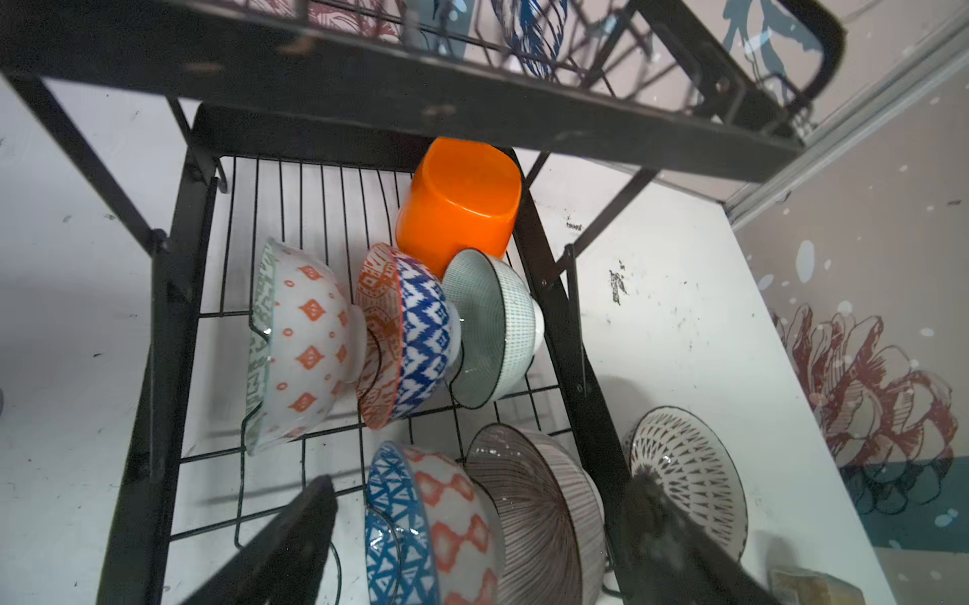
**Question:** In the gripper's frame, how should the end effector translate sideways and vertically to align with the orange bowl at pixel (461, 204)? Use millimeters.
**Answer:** left by 14 mm and up by 29 mm

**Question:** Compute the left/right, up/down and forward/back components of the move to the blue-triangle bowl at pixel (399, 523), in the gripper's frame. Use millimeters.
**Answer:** left by 36 mm, down by 68 mm and forward by 34 mm

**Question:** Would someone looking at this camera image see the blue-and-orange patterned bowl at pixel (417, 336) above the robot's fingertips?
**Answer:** yes

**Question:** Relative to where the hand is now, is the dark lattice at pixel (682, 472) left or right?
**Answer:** right

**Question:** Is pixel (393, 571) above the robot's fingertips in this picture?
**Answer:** no

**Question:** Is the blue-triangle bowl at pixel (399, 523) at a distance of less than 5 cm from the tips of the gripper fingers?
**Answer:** no

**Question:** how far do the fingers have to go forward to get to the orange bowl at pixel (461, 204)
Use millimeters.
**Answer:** about 203 mm

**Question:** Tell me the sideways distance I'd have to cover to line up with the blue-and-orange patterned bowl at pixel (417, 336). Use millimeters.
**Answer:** left by 35 mm

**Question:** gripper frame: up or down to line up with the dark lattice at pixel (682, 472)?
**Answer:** down

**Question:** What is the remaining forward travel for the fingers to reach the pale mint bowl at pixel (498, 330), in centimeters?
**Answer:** about 13 cm

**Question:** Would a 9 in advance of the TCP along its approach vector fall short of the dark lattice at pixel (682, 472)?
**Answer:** no

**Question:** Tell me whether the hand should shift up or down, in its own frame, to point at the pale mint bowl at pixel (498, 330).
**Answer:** down

